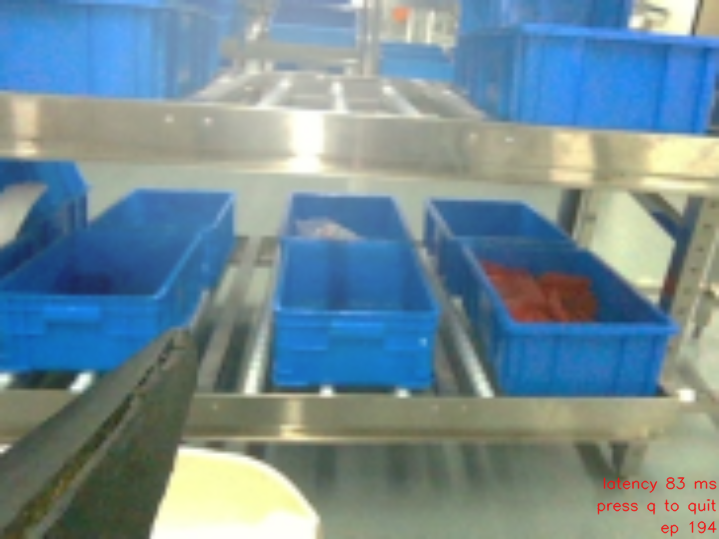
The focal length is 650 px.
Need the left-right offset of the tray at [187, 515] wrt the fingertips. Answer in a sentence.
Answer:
Centering the tool tip on the tray at [187, 515] calls for a sideways translation of 9.1 centimetres to the left.
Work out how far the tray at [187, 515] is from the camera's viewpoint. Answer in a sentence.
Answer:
The tray at [187, 515] lies at roughly 26.0 centimetres from the camera.
